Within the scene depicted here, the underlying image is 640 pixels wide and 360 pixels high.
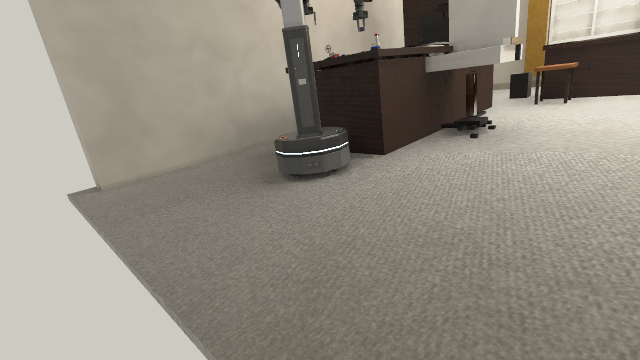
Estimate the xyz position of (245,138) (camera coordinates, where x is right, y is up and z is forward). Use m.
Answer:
(-0.797, 0.444, 3.304)

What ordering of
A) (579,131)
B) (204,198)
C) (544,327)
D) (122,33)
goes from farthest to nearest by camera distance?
(122,33) > (579,131) > (204,198) > (544,327)

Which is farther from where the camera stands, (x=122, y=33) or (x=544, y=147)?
(x=122, y=33)

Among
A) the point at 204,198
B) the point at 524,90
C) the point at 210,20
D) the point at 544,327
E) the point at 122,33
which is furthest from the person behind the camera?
the point at 524,90

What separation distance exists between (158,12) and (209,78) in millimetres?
638

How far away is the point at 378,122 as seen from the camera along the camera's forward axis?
2.293 metres

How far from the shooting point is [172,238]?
1.417m

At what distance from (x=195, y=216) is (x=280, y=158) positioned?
2.270 ft

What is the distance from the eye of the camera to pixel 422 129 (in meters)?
2.723

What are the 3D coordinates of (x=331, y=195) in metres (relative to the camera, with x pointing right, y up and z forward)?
(0.062, -0.084, 1.678)

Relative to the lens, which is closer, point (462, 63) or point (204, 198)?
point (204, 198)

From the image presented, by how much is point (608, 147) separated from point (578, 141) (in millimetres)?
205

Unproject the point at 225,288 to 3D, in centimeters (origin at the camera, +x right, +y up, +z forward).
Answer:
(-30.5, -35.1, 99.8)

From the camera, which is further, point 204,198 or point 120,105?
point 120,105

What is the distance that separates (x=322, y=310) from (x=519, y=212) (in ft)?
2.952

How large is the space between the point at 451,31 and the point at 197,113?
2.474 meters

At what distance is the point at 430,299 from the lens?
0.830 m

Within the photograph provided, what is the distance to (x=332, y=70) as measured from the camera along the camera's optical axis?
2.444 meters

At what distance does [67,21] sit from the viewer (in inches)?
85.77

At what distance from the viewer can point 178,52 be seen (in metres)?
2.723

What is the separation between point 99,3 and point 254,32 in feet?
4.440

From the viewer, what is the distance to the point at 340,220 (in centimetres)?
136.7

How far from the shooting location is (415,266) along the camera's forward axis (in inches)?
38.48
